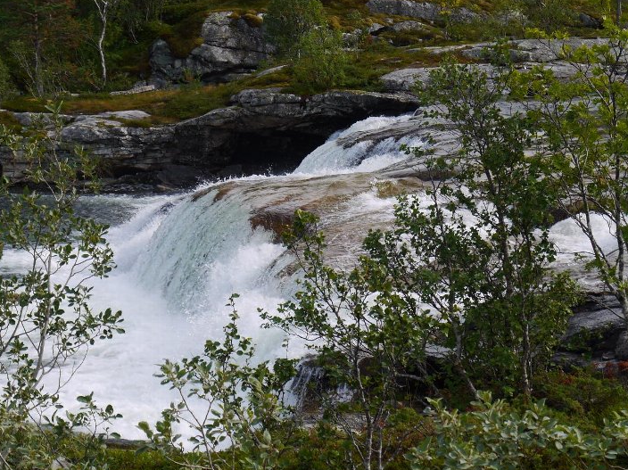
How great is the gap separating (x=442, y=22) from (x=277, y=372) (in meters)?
59.5

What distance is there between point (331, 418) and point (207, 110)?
35204mm

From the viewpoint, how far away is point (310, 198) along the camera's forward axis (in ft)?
71.9

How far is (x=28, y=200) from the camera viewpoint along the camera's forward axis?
6.89m

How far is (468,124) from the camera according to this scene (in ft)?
33.7

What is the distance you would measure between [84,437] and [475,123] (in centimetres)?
603

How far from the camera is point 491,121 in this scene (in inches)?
422

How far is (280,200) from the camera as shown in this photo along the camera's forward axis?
73.8 feet

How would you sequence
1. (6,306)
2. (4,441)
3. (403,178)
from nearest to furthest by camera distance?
(4,441), (6,306), (403,178)

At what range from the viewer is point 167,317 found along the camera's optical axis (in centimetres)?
2151

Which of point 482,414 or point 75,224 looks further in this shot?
point 75,224

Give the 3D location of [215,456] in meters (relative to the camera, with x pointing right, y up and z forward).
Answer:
(-0.87, -1.96, 7.36)

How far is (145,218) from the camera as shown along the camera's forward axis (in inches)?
1148

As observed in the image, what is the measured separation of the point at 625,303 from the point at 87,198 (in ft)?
92.1

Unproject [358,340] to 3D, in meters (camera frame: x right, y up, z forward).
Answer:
(0.38, -0.92, 7.39)

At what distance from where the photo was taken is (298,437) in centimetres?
697

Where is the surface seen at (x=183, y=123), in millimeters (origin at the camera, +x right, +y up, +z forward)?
(-6364, 5431, 40706)

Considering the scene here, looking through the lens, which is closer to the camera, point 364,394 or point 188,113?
point 364,394

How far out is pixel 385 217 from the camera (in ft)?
65.2

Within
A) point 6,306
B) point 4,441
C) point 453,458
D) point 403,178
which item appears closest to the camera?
point 453,458

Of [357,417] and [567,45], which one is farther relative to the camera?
[357,417]

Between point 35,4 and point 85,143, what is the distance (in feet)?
62.4

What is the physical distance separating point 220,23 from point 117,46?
9972 millimetres
